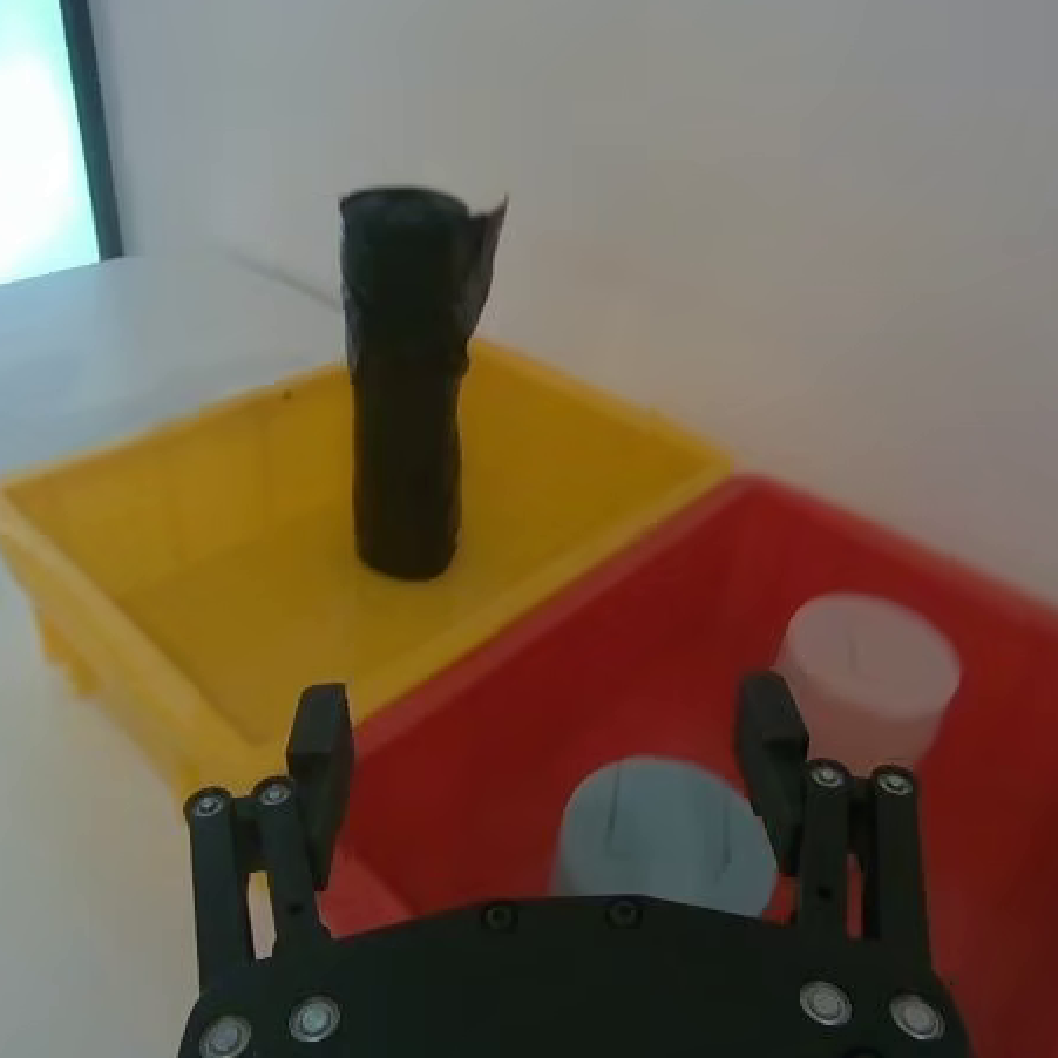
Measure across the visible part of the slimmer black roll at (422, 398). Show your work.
Real span ≈ 16.3 cm
Opposite edges: (422, 188), (422, 578)
Span in the image = 578 − 188 = 390 px
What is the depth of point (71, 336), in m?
0.582
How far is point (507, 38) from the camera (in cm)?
48.1
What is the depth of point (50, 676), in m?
0.348
